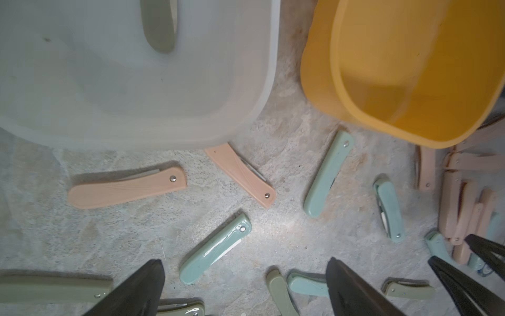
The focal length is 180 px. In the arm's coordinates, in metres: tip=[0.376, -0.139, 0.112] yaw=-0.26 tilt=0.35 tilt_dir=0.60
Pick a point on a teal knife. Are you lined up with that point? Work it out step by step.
Teal knife: pixel (228, 237)
Going straight down, the gripper lands at: (225, 194)
Gap right in the picture: about 0.002 m
Gap up in the picture: about -0.043 m
Picture right, in the arm's axes = (cos(yaw), sin(yaw)) = (cos(-0.26), sin(-0.26)) = (0.966, -0.257)
Picture up, in the arm's axes = (-sin(yaw), cos(yaw)) = (0.257, 0.966)
Move = gap right * picture right + gap up * picture up = 0.002 * (0.966, -0.257) + (-0.043) * (0.257, 0.966) = (-0.009, -0.042) m
New position = tip + move = (0.376, -0.139) + (-0.009, -0.042) = (0.367, -0.181) m
Length of the move = sqrt((-0.009)^2 + (-0.042)^2) = 0.043 m
Lined up (within 0.02 m)? 0.043 >= 0.02, so no
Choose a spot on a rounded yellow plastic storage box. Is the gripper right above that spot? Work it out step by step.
Rounded yellow plastic storage box: pixel (404, 64)
Going straight down, the gripper lands at: (225, 194)
Gap right in the picture: about 0.195 m
Gap up in the picture: about 0.130 m
Picture right, in the arm's axes = (cos(yaw), sin(yaw)) = (cos(-0.26), sin(-0.26)) = (0.966, -0.257)
Picture up, in the arm's axes = (-sin(yaw), cos(yaw)) = (0.257, 0.966)
Move = gap right * picture right + gap up * picture up = 0.195 * (0.966, -0.257) + 0.130 * (0.257, 0.966) = (0.222, 0.075) m
New position = tip + move = (0.376, -0.139) + (0.222, 0.075) = (0.598, -0.064) m
Length of the move = sqrt(0.222^2 + 0.075^2) = 0.234 m
Lined up (within 0.02 m)? 0.234 >= 0.02, so no
